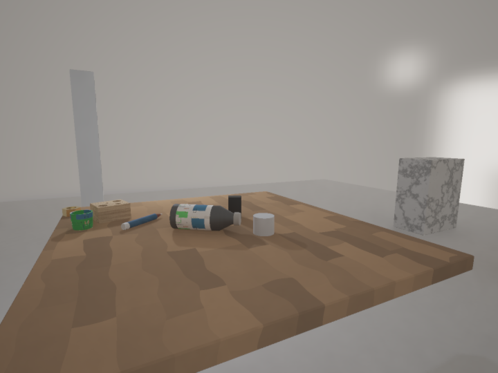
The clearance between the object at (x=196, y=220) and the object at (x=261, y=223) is 3.1cm.
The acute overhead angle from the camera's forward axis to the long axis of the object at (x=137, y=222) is 24 deg.
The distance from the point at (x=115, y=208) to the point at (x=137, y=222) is 9.5cm.
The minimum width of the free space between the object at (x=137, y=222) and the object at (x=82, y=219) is 7.7cm.
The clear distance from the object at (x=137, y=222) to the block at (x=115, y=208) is 6.1cm.
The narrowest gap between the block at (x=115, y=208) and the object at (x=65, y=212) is 5.8cm.
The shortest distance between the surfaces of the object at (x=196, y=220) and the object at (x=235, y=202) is 7.0cm.
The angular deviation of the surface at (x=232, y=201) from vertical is 1 deg.
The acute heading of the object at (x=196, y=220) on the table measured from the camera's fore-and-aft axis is 82 deg.
